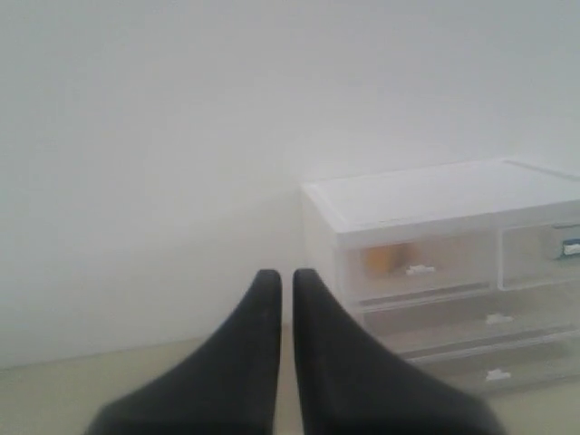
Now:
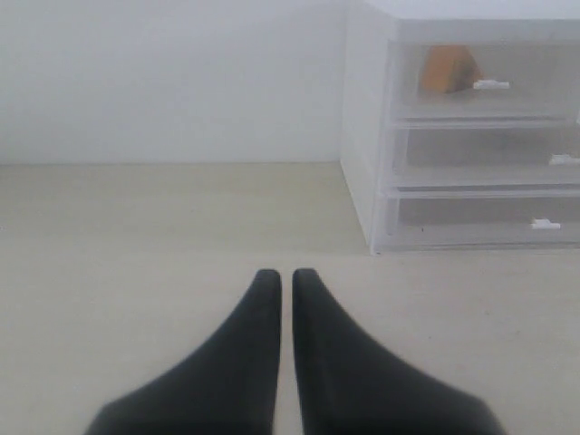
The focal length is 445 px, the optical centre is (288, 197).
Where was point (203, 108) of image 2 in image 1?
[182, 289]
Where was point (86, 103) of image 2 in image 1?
[74, 301]
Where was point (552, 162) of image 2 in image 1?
[488, 322]
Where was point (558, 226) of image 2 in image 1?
[508, 375]
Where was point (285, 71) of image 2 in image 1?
[253, 248]
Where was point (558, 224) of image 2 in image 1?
[508, 373]
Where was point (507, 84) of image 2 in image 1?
[433, 268]
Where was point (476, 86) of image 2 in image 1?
[408, 273]
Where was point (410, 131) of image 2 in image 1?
[365, 312]
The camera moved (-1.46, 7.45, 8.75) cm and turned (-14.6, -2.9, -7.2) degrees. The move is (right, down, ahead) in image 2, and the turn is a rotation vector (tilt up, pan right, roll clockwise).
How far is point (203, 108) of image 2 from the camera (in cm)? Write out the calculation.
Match in image 1: (182, 289)
Lens distortion: small
Without the rotation = (182, 289) rotated by (14.6, 2.9, 7.2) degrees = (204, 162)
Parallax in y = 162 − 108 = 54 px
Pixels from centre = 162 − 197 = -35 px
Depth = (focal length × move down − pixels from centre × move ahead) / parallax = (445 × 7.45 − (-35) × 8.75) / 54 = (3315.25 − (-306.25)) / 54 = 3621.5 / 54 = 67.1 cm
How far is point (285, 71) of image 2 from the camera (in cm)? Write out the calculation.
Match in image 1: (253, 248)
Lens distortion: small
Without the rotation = (253, 248) rotated by (14.6, 2.9, 7.2) degrees = (277, 131)
Parallax in y = 131 − 71 = 60 px
Pixels from centre = 131 − 197 = -66 px
Depth = (focal length × move down − pixels from centre × move ahead) / parallax = (445 × 7.45 − (-66) × 8.75) / 60 = (3315.25 − (-577.5)) / 60 = 3892.75 / 60 = 64.9 cm
